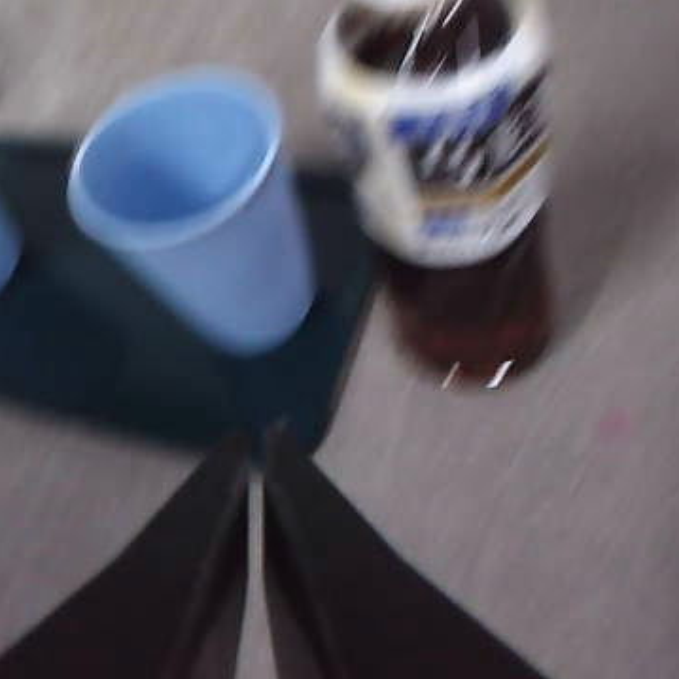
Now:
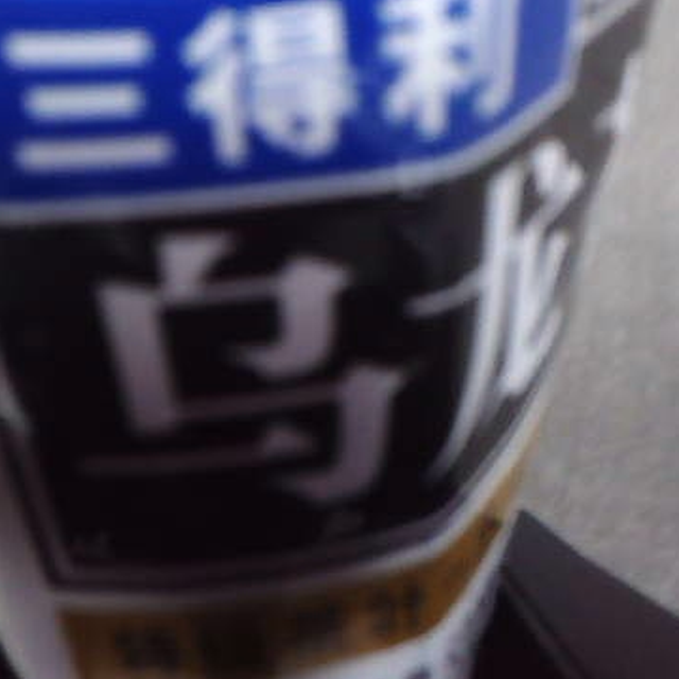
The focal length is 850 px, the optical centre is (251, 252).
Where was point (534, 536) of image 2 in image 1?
on the gripper
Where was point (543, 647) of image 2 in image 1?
on the gripper
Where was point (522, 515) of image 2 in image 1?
on the gripper
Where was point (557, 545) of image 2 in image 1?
on the gripper
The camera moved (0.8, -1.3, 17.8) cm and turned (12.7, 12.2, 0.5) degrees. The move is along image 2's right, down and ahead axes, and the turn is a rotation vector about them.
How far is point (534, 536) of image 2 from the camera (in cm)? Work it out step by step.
In image 1: it moves with the camera, so can't triangulate
Depth by eye ≈ 9.0 cm
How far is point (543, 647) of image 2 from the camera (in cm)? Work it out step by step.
In image 1: it moves with the camera, so can't triangulate
Depth by eye ≈ 7.4 cm
